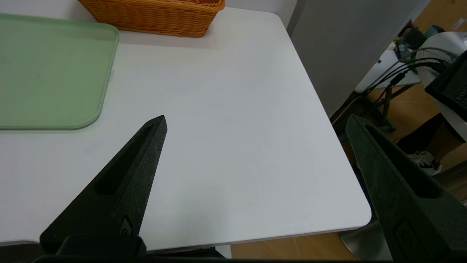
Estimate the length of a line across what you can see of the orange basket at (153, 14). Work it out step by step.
Real size ≈ 23.7 cm
Edges: (95, 18), (213, 18)
Size in pixels = 213 - 95 = 118 px
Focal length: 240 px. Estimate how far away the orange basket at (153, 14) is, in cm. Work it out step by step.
Distance = focal length × real size / size in pixels = 240 × 23.7 / 118 = 48.2 cm
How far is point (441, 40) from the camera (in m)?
0.717
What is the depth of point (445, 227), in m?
0.063
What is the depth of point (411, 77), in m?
1.070
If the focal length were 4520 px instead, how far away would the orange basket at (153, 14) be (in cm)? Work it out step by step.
Distance = focal length × real size / size in pixels = 4520 × 23.7 / 118 = 907.8 cm
